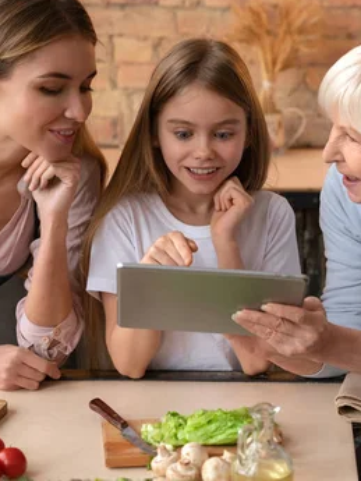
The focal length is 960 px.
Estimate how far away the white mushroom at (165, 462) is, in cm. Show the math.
Edge pixels: (170, 447), (154, 475)
True span parallel to the image plane ≈ 4.5 cm
Span in the image = √((170 - 154)² + (475 - 447)²) = 32 px
Distance from the camera = focal length · true span / span in the image = 960 · 4.5 / 32 = 135.0 cm
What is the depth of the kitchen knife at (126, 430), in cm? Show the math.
Edge pixels: (91, 399), (155, 455)
True span parallel to the image plane ≈ 13.1 cm
Span in the image = √((155 - 91)² + (455 - 399)²) = 85 px
Distance from the camera = focal length · true span / span in the image = 960 · 13.1 / 85 = 148.0 cm
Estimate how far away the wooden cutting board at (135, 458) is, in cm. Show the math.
Edge pixels: (102, 450), (235, 442)
True span parallel to the image plane ≈ 19.5 cm
Span in the image = √((235 - 102)² + (450 - 442)²) = 133 px
Distance from the camera = focal length · true span / span in the image = 960 · 19.5 / 133 = 140.8 cm
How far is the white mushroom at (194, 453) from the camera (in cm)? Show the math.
Edge pixels: (181, 447), (207, 459)
True span parallel to the image plane ≈ 3.9 cm
Span in the image = √((207 - 181)² + (459 - 447)²) = 29 px
Distance from the camera = focal length · true span / span in the image = 960 · 3.9 / 29 = 129.1 cm
